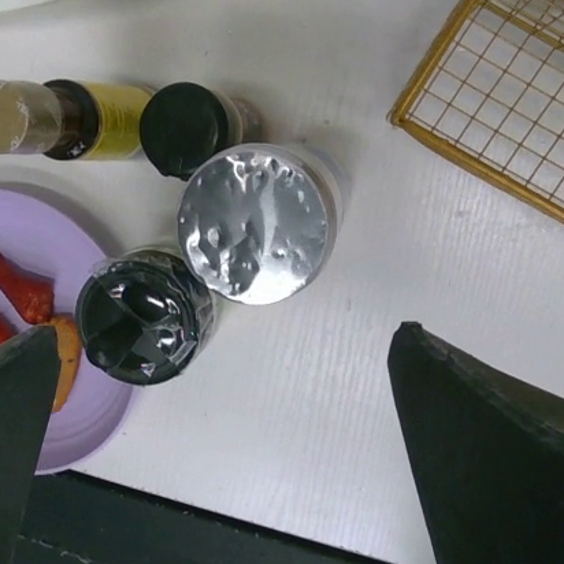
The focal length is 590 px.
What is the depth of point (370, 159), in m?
0.34
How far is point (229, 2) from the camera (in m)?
0.34
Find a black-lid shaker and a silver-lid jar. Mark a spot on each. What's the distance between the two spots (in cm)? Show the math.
Black-lid shaker: pixel (141, 316), depth ~ 26.8 cm
Silver-lid jar: pixel (255, 222), depth ~ 20.9 cm
Gap across the image ~ 6.2 cm
Depth gap = 26.8 - 20.9 = 5.9 cm
Total distance = sqrt(gap across the image**2 + depth gap**2) = sqrt(6.2**2 + 5.9**2) = 8.6 cm
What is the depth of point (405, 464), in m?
0.37
